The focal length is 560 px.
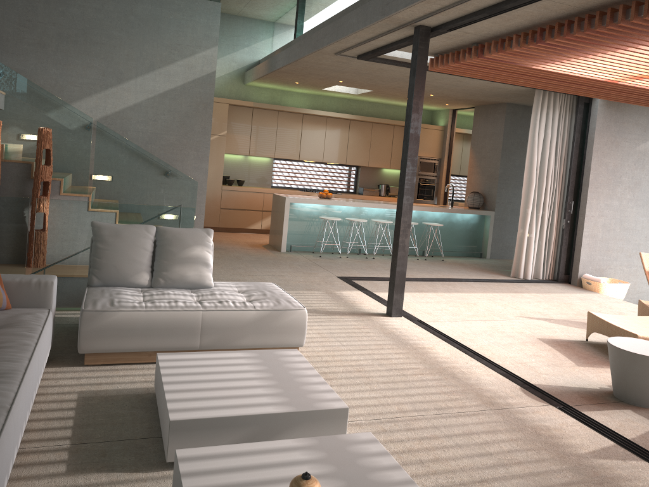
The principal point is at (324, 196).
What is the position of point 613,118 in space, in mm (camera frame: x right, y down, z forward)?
(4420, -1187, 8574)

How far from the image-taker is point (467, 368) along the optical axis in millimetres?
4397

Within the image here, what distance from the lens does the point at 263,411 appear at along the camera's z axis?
9.04 ft

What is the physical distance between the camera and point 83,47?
25.9ft

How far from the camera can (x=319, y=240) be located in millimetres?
9565

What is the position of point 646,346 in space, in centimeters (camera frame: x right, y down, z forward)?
(237, 110, 411)

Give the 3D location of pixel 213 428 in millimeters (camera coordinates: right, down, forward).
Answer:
(-524, 1101, 2653)

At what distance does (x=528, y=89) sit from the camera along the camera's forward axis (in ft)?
28.9

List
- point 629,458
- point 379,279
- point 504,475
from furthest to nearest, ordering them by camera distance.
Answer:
point 379,279 > point 629,458 > point 504,475

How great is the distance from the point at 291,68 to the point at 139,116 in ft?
8.02

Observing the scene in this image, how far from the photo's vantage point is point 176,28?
27.3 ft

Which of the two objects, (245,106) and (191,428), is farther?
(245,106)

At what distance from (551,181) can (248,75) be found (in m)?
5.94

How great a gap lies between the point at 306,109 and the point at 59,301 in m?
7.17

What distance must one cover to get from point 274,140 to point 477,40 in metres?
5.97

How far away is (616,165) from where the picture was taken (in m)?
8.68

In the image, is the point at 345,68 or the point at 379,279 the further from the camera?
the point at 345,68

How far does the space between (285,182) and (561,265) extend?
5775 mm

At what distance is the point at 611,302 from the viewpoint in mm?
7633

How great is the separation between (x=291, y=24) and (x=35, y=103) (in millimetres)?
5106

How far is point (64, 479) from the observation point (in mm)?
2473

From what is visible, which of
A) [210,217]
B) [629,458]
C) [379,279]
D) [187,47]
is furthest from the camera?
[210,217]

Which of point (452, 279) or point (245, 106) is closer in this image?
point (452, 279)
